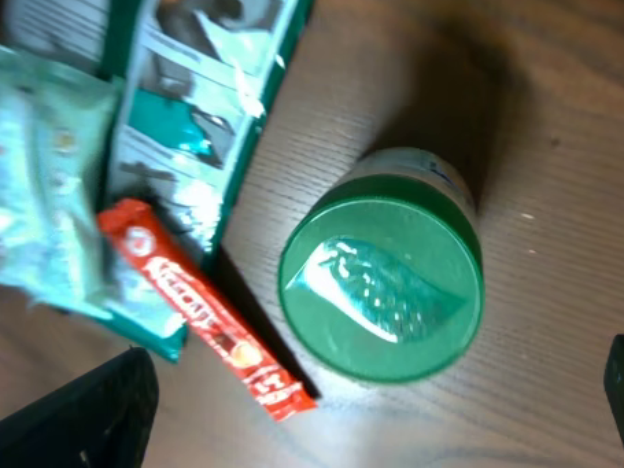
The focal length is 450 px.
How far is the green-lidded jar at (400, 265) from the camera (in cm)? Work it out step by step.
Physical span ≈ 6.2 cm
Edge pixels: (280, 265), (480, 265)
Apparent span = 480 - 280 = 200 px
Distance = focal length · physical span / apparent span = 450 · 6.2 / 200 = 13.9 cm
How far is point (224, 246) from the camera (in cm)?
24.0
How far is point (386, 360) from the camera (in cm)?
14.5
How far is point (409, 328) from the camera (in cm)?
14.0
